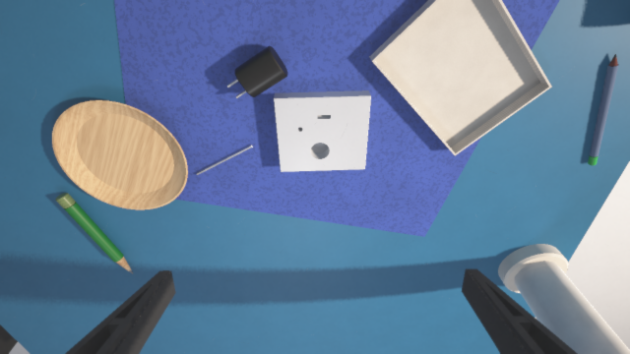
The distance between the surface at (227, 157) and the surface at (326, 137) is 0.12m.
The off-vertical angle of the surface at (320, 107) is 90 degrees.
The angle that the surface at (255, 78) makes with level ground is 1 degree.
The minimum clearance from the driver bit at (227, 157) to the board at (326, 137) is 0.03m.
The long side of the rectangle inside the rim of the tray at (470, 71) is 0.14m.
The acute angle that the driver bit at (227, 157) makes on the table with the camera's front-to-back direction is 64 degrees.
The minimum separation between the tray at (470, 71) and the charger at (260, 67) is 0.08m.
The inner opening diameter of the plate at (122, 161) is 0.14m.
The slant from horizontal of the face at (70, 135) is 29 degrees.
